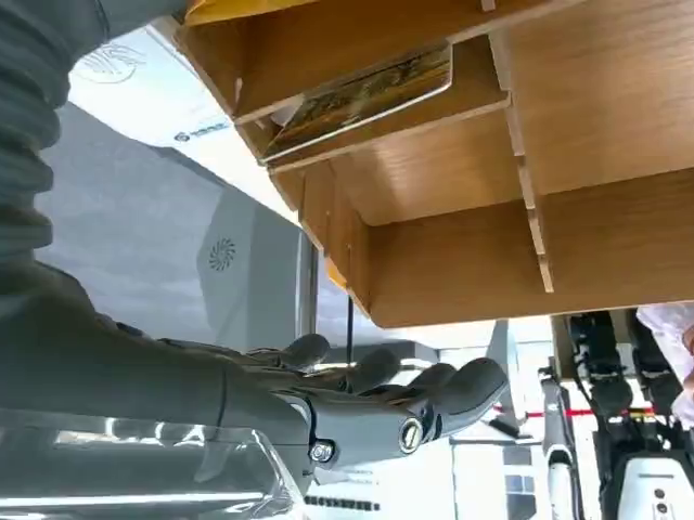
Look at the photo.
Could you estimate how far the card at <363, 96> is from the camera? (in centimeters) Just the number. 13.8
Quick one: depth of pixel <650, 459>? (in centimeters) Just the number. 145.8
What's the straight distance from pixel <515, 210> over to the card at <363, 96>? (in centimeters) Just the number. 13.3
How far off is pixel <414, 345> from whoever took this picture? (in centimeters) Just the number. 537.8
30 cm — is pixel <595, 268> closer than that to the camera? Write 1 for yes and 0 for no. 1
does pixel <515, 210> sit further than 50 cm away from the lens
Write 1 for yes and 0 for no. 0
